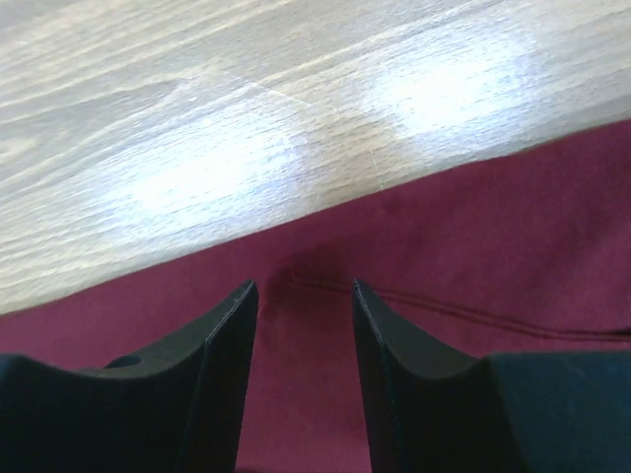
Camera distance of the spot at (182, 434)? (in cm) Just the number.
7
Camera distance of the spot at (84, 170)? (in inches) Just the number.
7
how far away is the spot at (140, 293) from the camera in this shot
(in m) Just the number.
0.18
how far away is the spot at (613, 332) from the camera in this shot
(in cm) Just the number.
15
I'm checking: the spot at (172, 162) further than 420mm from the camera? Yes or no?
No
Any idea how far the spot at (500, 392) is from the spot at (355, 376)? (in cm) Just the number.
15
